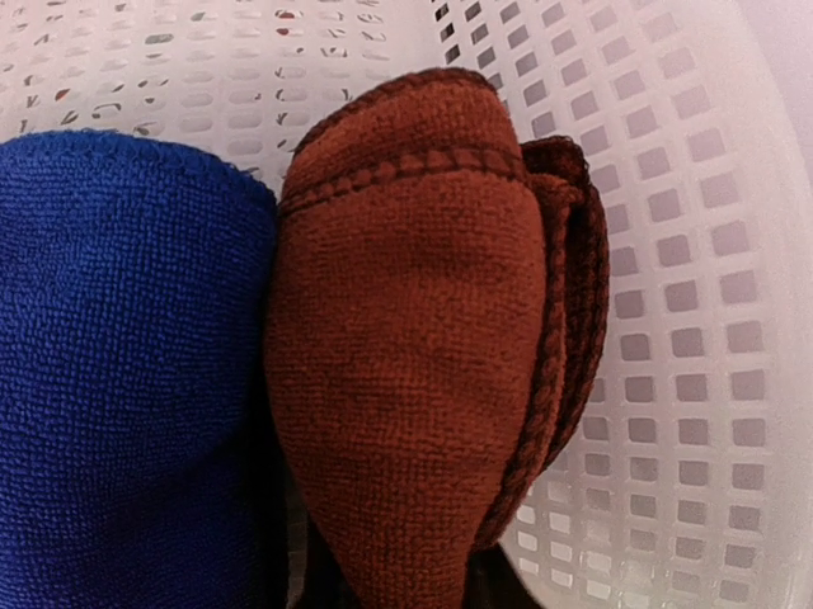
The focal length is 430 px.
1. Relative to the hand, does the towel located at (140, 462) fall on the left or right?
left
